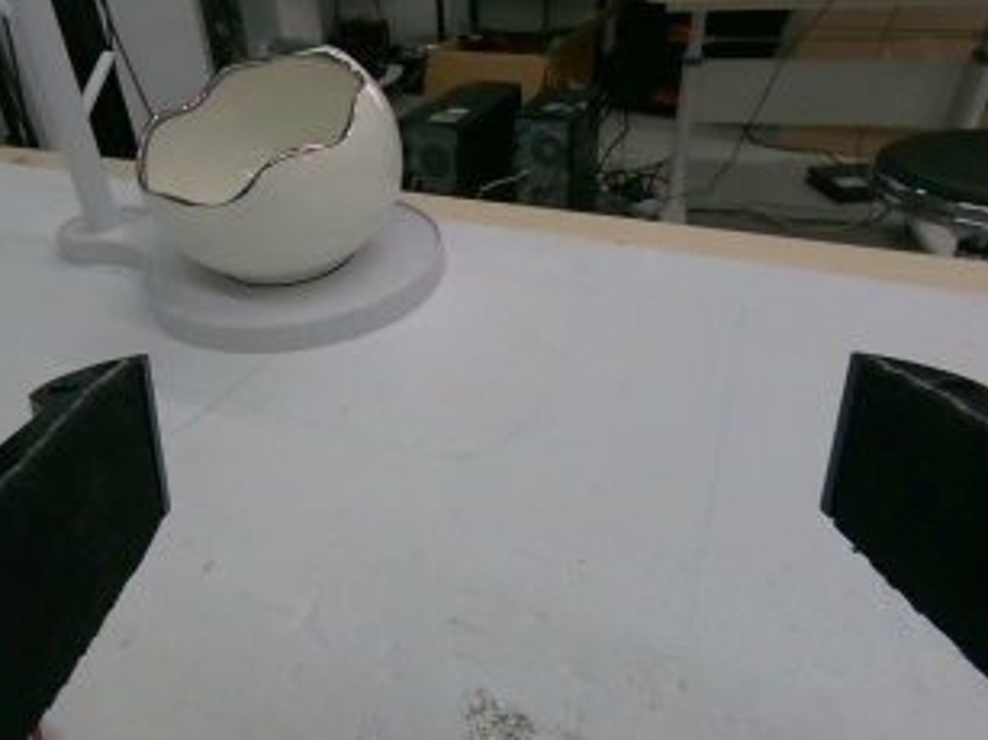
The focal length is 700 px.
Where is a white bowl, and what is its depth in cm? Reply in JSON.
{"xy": [268, 168], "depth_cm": 30.3}
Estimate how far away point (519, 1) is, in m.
2.90
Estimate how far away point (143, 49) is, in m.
1.79
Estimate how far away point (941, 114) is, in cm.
156.5
